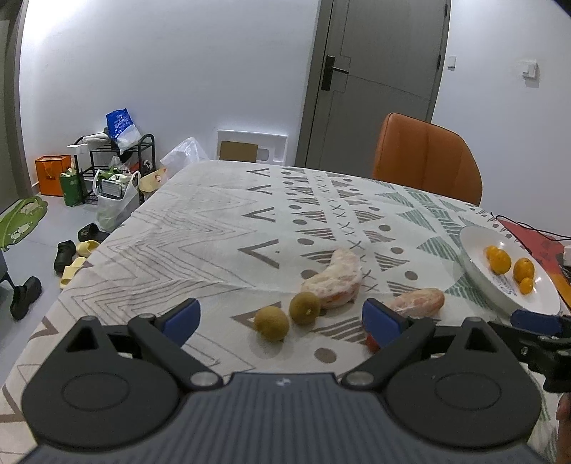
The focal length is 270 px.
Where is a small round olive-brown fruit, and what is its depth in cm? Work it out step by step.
Location: (270, 321)
Opposite edges: (258, 310), (285, 336)
Apparent span = √((285 − 258)² + (336 − 310)²) = 37 px
Real span ≈ 2.8 cm
Depth = focal length × real span ÷ apparent span = 270 × 2.8 ÷ 37 = 20.4 cm
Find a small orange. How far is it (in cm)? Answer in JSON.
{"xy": [500, 261], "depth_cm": 29.1}
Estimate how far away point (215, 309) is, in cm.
20.9
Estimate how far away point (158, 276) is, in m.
0.228
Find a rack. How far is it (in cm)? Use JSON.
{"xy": [90, 171], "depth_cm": 163.0}
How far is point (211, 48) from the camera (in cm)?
128.6
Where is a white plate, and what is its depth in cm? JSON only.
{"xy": [473, 242], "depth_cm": 33.2}
